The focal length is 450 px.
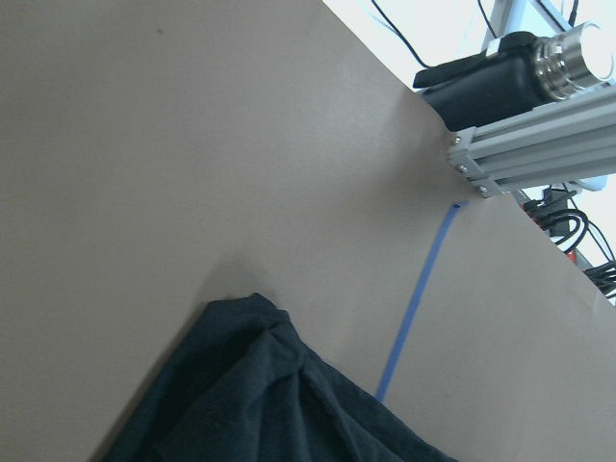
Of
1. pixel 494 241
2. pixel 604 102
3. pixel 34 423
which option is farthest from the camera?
pixel 494 241

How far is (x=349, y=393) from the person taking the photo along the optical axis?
0.34 meters

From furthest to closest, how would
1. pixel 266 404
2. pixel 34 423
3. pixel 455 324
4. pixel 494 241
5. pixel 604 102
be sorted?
pixel 494 241
pixel 455 324
pixel 604 102
pixel 266 404
pixel 34 423

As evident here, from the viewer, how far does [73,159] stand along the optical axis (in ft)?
0.83

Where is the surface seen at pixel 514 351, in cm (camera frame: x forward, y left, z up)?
(45.1, -20.8, -11.9)

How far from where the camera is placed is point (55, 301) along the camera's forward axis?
0.24 meters

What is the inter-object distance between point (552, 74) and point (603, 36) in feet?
0.15

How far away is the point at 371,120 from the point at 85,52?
0.706 ft

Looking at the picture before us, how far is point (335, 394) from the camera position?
0.33 meters

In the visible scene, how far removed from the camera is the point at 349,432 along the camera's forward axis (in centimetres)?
31.8

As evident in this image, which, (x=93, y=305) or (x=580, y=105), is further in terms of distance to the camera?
(x=580, y=105)

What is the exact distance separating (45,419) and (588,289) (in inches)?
22.09

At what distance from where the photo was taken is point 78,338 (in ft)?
0.81

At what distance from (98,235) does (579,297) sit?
51.8 centimetres

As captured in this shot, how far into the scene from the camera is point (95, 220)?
0.847ft

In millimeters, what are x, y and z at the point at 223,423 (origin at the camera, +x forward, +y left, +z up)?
(262, 50, -111)

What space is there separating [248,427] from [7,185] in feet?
0.62

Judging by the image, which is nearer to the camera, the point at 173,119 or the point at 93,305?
the point at 93,305

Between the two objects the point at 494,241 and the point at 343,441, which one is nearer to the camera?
the point at 343,441

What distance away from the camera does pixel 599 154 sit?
0.33 meters

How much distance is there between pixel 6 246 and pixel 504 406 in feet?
1.44

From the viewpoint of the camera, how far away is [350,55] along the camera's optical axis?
368mm

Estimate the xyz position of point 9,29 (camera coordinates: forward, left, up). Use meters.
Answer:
(0.242, 0.163, 0.111)
